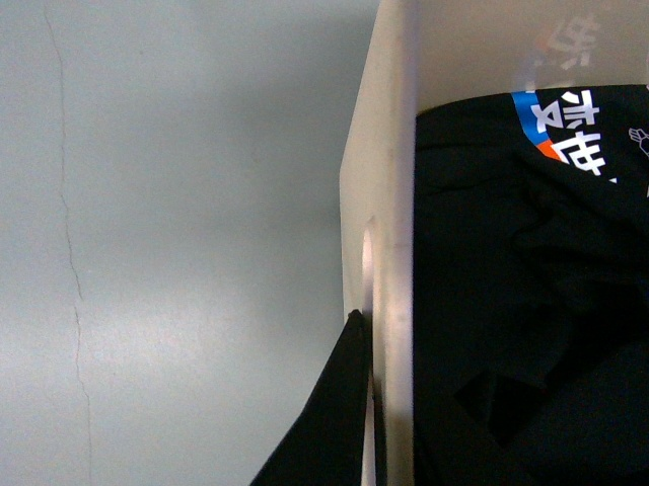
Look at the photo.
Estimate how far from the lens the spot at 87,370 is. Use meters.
0.280 meters or so.
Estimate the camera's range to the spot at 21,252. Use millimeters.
281 millimeters from the camera.
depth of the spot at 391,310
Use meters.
0.066 meters.
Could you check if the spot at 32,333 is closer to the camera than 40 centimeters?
yes
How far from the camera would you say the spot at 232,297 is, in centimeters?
I'd say 28.7 centimeters.
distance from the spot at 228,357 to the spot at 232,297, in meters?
~0.043 meters
